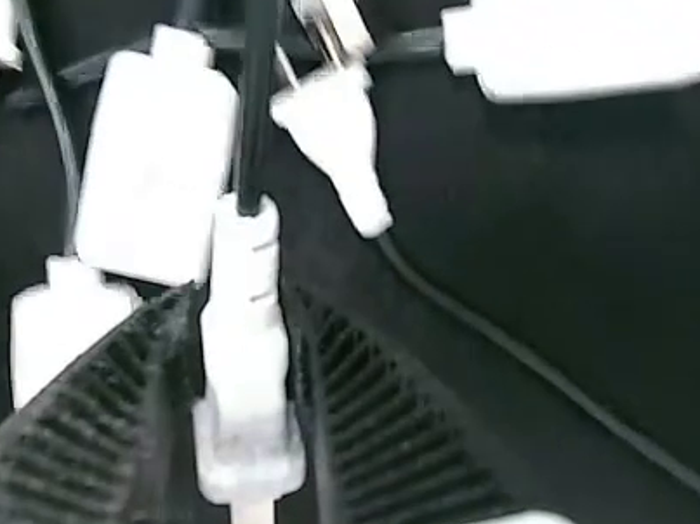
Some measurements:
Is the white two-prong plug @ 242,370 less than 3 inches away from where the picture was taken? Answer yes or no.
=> No
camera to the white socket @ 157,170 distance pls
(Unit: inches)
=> Approximately 7.2 inches.
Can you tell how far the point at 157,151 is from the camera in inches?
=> 7.2 inches from the camera.
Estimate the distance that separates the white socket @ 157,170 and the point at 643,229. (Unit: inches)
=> About 5.0 inches apart.
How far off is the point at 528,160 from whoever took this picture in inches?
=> Roughly 8.0 inches.
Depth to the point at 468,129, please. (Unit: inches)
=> It's 7.9 inches away.
